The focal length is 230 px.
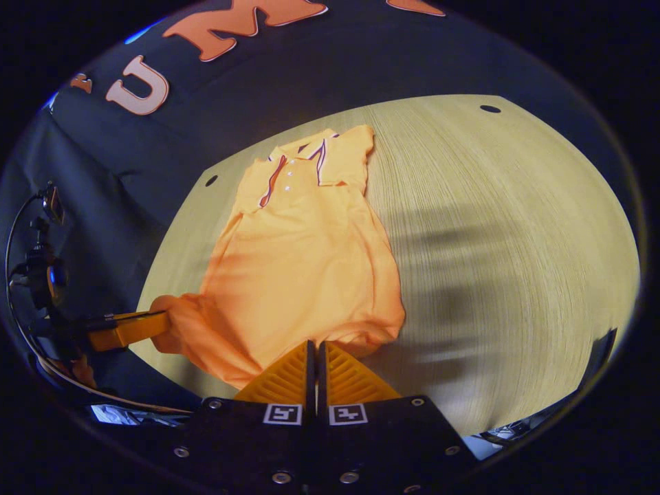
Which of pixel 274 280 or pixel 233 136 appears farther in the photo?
pixel 233 136

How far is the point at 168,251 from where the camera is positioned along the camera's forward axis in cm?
46.2

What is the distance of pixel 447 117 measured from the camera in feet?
1.081

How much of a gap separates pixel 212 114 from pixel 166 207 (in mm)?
522

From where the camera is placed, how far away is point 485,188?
0.212 meters

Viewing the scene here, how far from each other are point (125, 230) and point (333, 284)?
939 mm

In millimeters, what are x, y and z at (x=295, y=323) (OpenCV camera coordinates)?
(-35, 90, 215)

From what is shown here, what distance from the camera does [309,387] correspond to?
8.7cm

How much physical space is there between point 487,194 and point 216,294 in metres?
0.382

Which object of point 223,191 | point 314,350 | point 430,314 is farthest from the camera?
point 223,191

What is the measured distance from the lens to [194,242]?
416 millimetres

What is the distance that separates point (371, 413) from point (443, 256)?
175 millimetres

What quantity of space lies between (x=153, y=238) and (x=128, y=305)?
0.360 m

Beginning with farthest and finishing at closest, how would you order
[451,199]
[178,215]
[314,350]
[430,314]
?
[178,215] → [451,199] → [430,314] → [314,350]

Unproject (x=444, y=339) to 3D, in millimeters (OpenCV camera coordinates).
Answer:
(97, 85, 152)

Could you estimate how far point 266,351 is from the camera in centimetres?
20.3

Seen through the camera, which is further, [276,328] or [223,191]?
[223,191]

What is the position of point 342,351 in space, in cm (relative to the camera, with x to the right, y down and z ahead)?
(0.9, 7.4, 12.5)

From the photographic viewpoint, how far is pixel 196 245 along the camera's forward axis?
402 millimetres

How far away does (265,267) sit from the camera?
0.274 m

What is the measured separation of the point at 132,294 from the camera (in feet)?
2.084

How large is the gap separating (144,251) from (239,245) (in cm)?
77.1

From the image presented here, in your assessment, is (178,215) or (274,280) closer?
(274,280)
